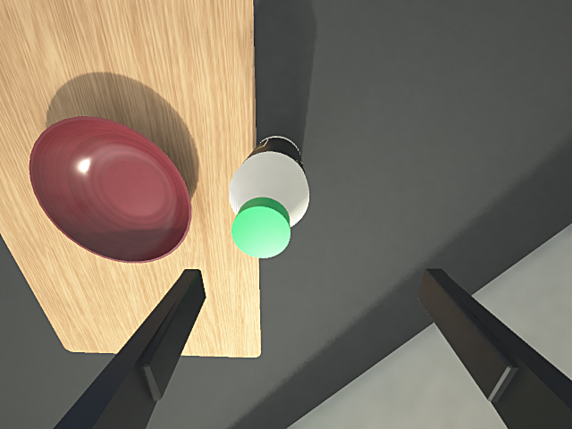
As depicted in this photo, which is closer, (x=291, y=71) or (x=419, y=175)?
(x=291, y=71)

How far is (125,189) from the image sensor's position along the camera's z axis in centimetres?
29.0

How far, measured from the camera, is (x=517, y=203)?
0.977 feet

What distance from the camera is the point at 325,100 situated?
25.0cm

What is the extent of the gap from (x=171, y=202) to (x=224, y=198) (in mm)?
69

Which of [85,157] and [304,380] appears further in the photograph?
[304,380]

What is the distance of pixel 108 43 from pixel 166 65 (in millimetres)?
57

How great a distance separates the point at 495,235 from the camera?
12.52 inches

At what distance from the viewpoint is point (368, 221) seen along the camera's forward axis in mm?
311

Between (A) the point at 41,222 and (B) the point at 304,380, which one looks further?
(B) the point at 304,380

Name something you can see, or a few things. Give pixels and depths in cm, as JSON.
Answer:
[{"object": "bowl", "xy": [110, 189], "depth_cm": 29.0}, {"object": "bottle", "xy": [271, 180], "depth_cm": 13.7}]

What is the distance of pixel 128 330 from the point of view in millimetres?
403

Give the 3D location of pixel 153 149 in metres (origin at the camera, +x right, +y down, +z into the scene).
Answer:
(-0.146, -0.071, 0.253)

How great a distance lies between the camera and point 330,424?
0.464 meters

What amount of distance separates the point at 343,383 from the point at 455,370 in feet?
0.706

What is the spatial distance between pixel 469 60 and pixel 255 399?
26.05 inches

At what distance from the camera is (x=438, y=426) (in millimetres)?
321

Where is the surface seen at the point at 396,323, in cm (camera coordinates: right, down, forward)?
(18.8, 18.5, 39.1)
